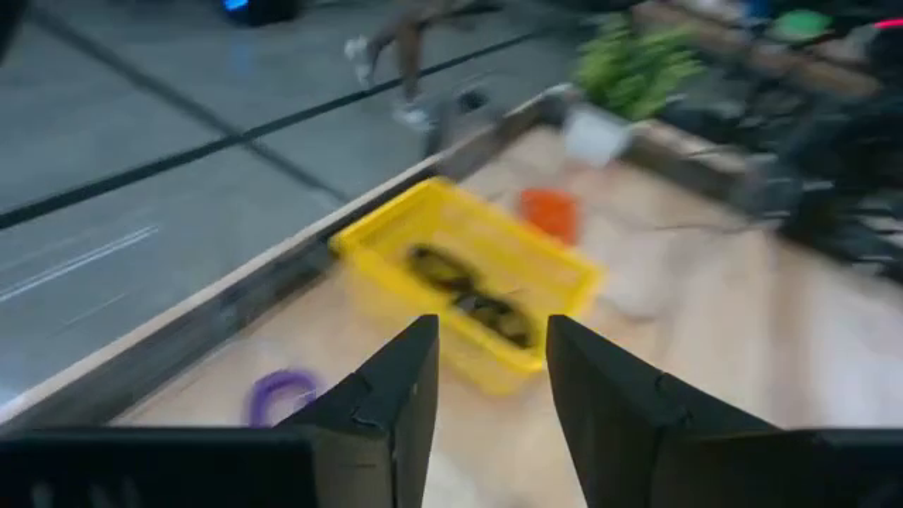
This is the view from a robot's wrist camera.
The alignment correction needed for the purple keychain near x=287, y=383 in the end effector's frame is 4.3 in to the left and 4.2 in down.
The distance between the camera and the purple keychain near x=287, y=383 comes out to 10.6 in.
